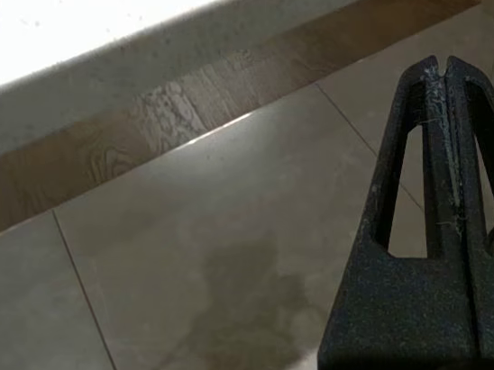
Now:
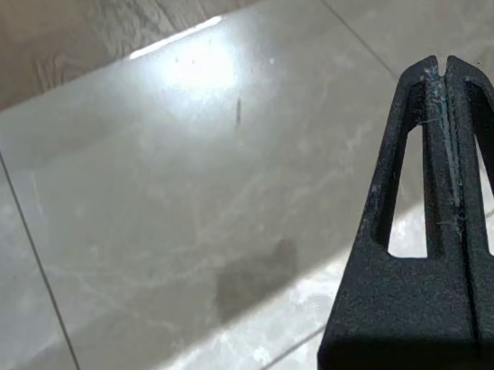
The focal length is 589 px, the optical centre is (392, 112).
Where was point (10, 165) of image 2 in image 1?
[74, 252]
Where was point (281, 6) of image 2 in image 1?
[295, 105]
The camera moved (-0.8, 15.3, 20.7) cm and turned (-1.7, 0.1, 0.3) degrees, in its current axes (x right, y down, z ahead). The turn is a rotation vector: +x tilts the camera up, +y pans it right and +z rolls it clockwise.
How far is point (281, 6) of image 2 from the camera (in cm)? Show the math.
Same point in image 1: (295, 105)
Lens distortion: small
Without the rotation = (295, 105) rotated by (1.7, -0.1, -0.3) degrees = (294, 88)
Shift in y = 88 - 6 = 82 px
Pixels from centre = 88 - 112 = -24 px
Depth = (focal length × move down - pixels from centre × move ahead) / shift = (589 × 15.3 - (-24) × 20.7) / 82 = (9011.7 - (-496.8)) / 82 = 9508.5 / 82 = 116.0 cm
